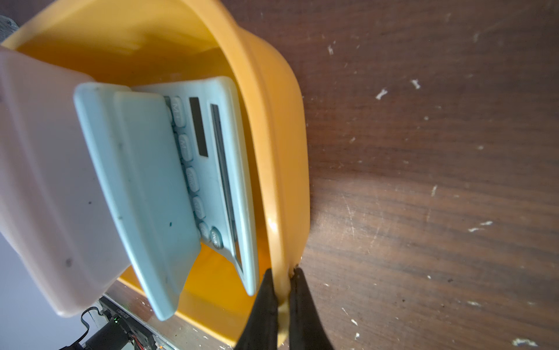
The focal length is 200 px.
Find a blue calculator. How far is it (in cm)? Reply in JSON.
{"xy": [164, 134], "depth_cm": 11.4}
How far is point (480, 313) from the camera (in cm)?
11.0
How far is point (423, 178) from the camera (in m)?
0.10
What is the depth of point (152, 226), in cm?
10.4
